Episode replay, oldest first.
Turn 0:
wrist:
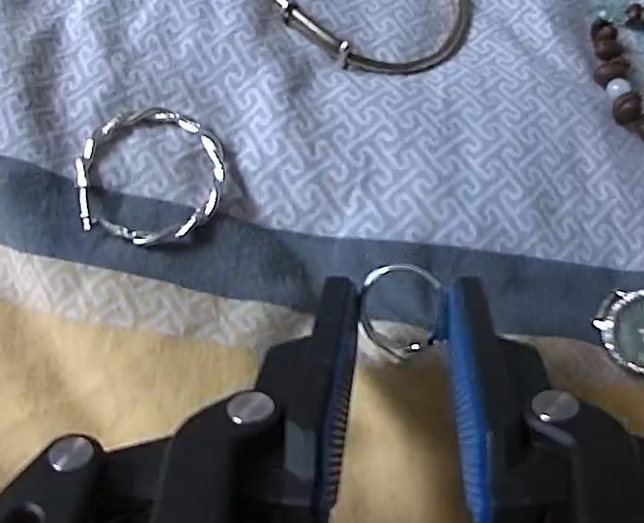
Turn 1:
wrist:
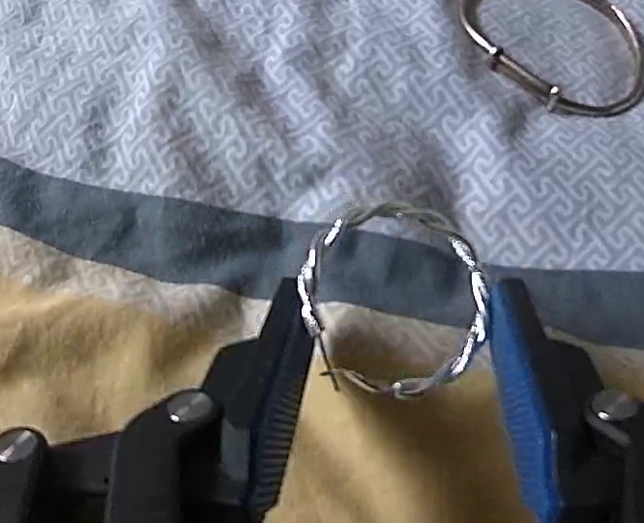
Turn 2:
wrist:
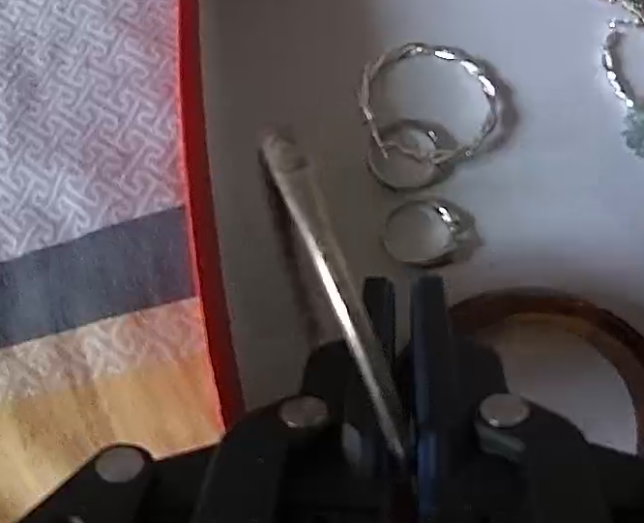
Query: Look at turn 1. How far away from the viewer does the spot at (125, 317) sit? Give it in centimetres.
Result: approximately 14.1 cm
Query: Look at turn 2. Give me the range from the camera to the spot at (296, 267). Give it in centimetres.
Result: approximately 14.3 cm
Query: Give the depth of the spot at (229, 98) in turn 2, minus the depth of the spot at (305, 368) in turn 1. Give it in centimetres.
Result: 4.3 cm
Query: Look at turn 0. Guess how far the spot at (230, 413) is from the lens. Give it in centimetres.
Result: approximately 8.4 cm
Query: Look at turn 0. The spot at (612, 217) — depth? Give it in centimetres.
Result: approximately 15.4 cm
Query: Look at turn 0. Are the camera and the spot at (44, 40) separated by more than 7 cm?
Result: yep
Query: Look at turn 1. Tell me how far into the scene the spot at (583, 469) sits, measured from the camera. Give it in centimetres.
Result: approximately 7.2 cm
